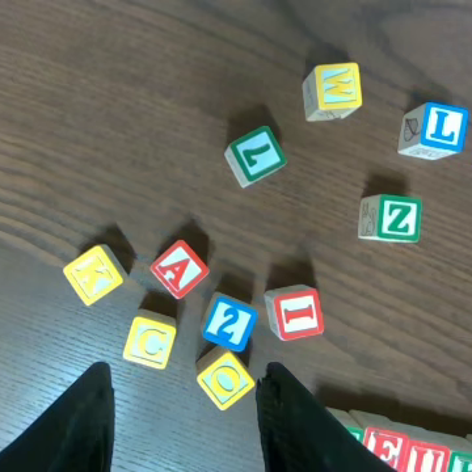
Depth estimate for the yellow cube @ x=93, y=273, please. Answer: approx. 28.3 cm
Is the yellow cube @ x=93, y=273 small enough across to fit a 1.9 cm opening? (Y/N) Answer: N
Judging from the image, how far is the green cube @ x=391, y=211 from the yellow cube @ x=93, y=273? Answer: approx. 20.4 cm
Depth estimate for the green cube @ x=391, y=211, please. Answer: approx. 28.7 cm
